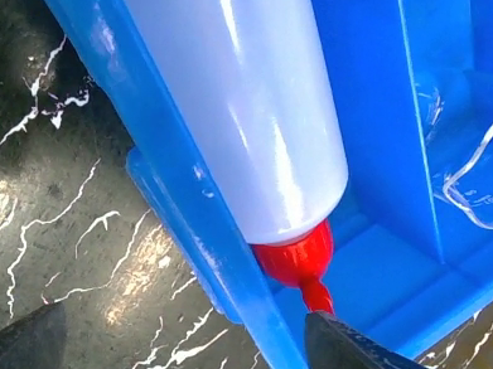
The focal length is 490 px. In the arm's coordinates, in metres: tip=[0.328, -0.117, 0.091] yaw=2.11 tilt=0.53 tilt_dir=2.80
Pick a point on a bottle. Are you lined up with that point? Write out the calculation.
Bottle: pixel (223, 18)
Where the gripper would land: (112, 209)
Offset right in the image ≈ 0.020 m
Offset up in the image ≈ 0.080 m
Image right, in the arm's axes = (cos(yaw), sin(yaw)) = (cos(2.11), sin(2.11)) = (-0.513, 0.858)
Image up, in the arm's axes = (-sin(yaw), cos(yaw)) = (-0.858, -0.513)
Move = offset right × image right + offset up × image up = 0.020 × (-0.513, 0.858) + 0.080 × (-0.858, -0.513) = (-0.079, -0.024) m
Target = tip + move = (0.328, -0.117) + (-0.079, -0.024) = (0.249, -0.141) m
Distance to move = √((-0.079)² + (-0.024)²) = 0.083 m
Lined up (within 0.02 m)? 0.083 ≥ 0.02, so no
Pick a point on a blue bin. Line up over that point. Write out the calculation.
Blue bin: pixel (441, 272)
Where the gripper would land: (112, 209)
Offset right in the image ≈ 0.128 m
Offset up in the image ≈ -0.023 m
Image right, in the arm's axes = (cos(yaw), sin(yaw)) = (cos(2.11), sin(2.11)) = (-0.513, 0.858)
Image up, in the arm's axes = (-sin(yaw), cos(yaw)) = (-0.858, -0.513)
Move = offset right × image right + offset up × image up = 0.128 × (-0.513, 0.858) + (-0.023) × (-0.858, -0.513) = (-0.046, 0.122) m
Target = tip + move = (0.328, -0.117) + (-0.046, 0.122) = (0.282, 0.005) m
Distance to move = √((-0.046)² + 0.122²) = 0.130 m
Lined up before moving (within 0.02 m)? 0.130 ≥ 0.02, so no
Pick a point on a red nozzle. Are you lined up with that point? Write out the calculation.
Red nozzle: pixel (296, 263)
Where the gripper would land: (112, 209)
Offset right in the image ≈ 0.061 m
Offset up in the image ≈ -0.012 m
Image right, in the arm's axes = (cos(yaw), sin(yaw)) = (cos(2.11), sin(2.11)) = (-0.513, 0.858)
Image up, in the arm's axes = (-sin(yaw), cos(yaw)) = (-0.858, -0.513)
Move = offset right × image right + offset up × image up = 0.061 × (-0.513, 0.858) + (-0.012) × (-0.858, -0.513) = (-0.021, 0.058) m
Target = tip + move = (0.328, -0.117) + (-0.021, 0.058) = (0.307, -0.059) m
Distance to move = √((-0.021)² + 0.058²) = 0.062 m
Lined up (within 0.02 m)? 0.062 ≥ 0.02, so no
